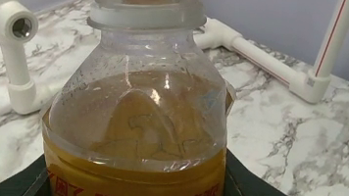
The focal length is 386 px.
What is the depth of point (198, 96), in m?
0.100
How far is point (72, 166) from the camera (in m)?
0.094
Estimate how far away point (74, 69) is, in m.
0.603
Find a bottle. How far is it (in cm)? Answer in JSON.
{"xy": [135, 154], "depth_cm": 9.0}
